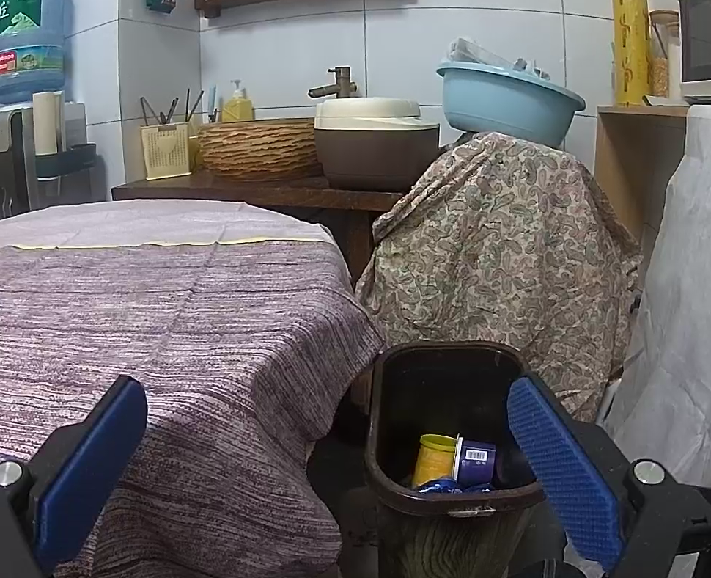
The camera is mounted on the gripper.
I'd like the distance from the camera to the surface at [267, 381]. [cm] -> Approximately 32.3cm
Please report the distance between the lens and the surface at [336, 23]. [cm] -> Approximately 120.3cm
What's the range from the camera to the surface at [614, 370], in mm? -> Approximately 869mm
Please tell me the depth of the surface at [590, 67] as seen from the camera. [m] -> Approximately 1.052m
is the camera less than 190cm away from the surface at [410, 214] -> Yes
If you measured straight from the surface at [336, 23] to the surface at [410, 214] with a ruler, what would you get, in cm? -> Approximately 75.3cm
